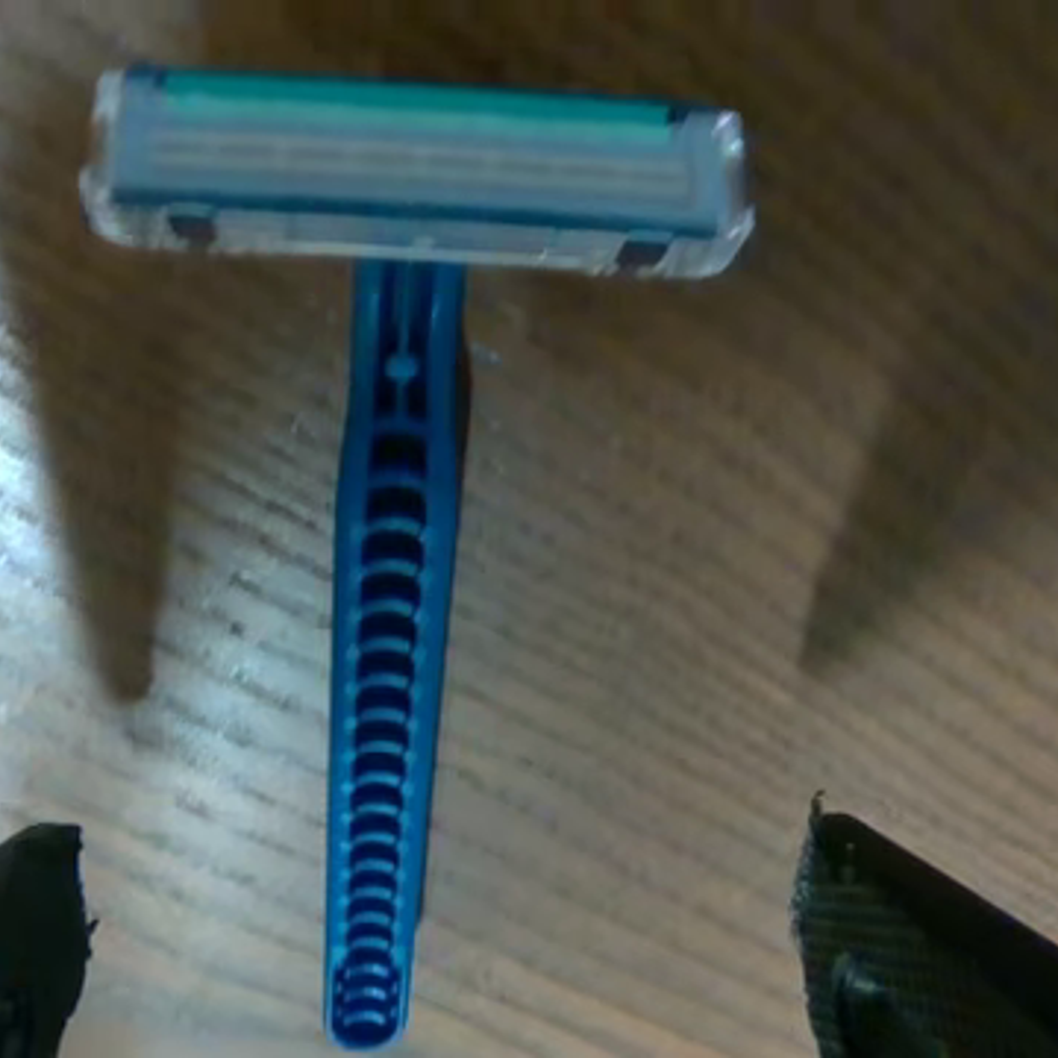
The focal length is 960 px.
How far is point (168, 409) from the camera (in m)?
0.090
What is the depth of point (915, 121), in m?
0.080
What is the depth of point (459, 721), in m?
0.111
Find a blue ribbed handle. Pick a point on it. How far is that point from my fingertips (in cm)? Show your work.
Where the fingertips would meet: pixel (412, 868), depth ≈ 9.5 cm
Blue ribbed handle: pixel (398, 495), depth ≈ 8.8 cm
Ahead = object depth − fingertip depth = 8.8 − 9.5 = -0.7 cm
Right of the fingertips ≈ -0.1 cm
Down from the fingertips ≈ -3.7 cm
Total distance = √(ahead² + right² + down²) = √((-0.7)² + (-0.1)² + (-3.7)²) = 3.8 cm
